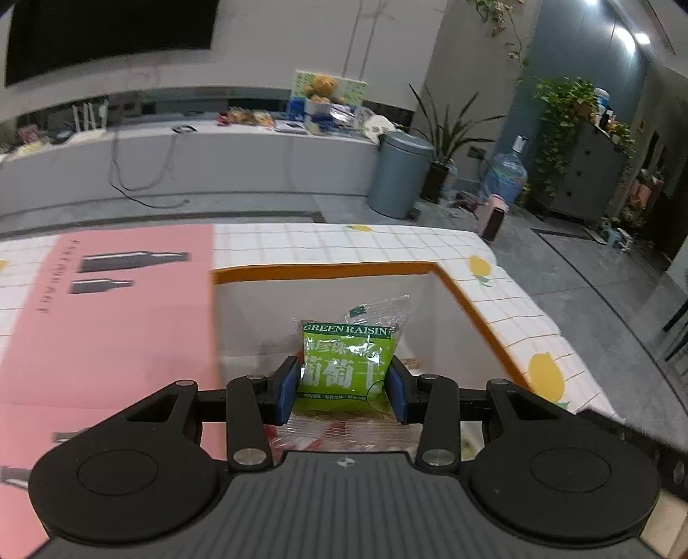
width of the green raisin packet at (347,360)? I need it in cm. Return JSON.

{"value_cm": 3.5}

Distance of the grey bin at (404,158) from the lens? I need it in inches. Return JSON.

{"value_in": 52.6}

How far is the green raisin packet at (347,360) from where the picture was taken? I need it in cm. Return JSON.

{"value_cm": 13.5}

